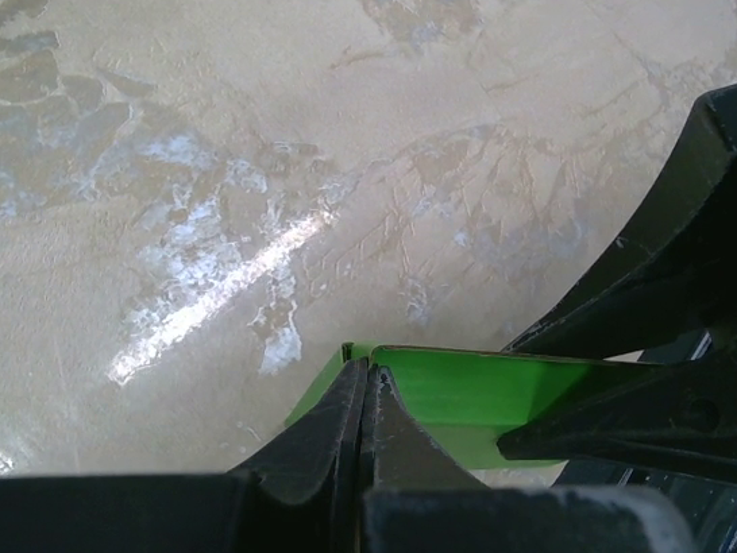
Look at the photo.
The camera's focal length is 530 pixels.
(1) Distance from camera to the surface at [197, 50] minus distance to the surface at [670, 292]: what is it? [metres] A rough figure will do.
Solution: The surface at [197, 50] is farther by 0.11 m.
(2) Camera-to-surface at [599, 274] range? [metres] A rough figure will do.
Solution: Approximately 0.16 m.
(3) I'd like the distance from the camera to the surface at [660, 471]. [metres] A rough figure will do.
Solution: Its depth is about 0.16 m.
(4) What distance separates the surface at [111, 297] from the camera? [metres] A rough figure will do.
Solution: Maybe 0.21 m.
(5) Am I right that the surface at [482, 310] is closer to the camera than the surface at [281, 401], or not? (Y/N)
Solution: N
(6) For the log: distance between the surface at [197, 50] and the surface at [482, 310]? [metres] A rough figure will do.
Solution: approx 0.19 m
